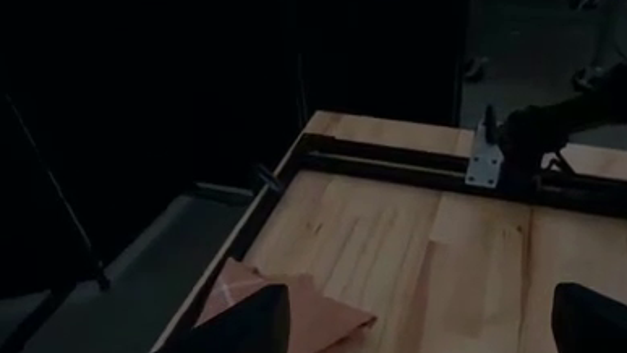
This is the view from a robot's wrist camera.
Operator: Need the farther of pixel (x=619, y=162) and pixel (x=107, y=295) from the camera.
Options: pixel (x=107, y=295) | pixel (x=619, y=162)
Robot: pixel (x=107, y=295)
Operator: Work out how far pixel (x=540, y=91) is from the camera's viewpoint.
Options: 520 cm | 256 cm | 364 cm | 741 cm
Robot: 256 cm
Operator: What distance separates pixel (x=146, y=311) from pixel (x=603, y=209)?
Options: 263 cm | 149 cm
Robot: 149 cm
Operator: Guess how far pixel (x=384, y=203) is from the lens.
Options: 25 cm | 45 cm | 151 cm | 82 cm
Robot: 82 cm
Operator: closest to cam between pixel (x=132, y=293) and pixel (x=603, y=209)?
Options: pixel (x=603, y=209) | pixel (x=132, y=293)
Robot: pixel (x=603, y=209)
Operator: Along the viewing direction, how far away is pixel (x=146, y=311)?
Options: 178 cm | 355 cm
Robot: 178 cm
Operator: Could you work out the distance between pixel (x=540, y=91) and pixel (x=107, y=295)?
Options: 384 cm | 689 cm | 1239 cm | 214 cm
Robot: 214 cm
Operator: What distance is there between pixel (x=619, y=162) and pixel (x=384, y=203)?
Options: 87 cm | 41 cm
Robot: 41 cm
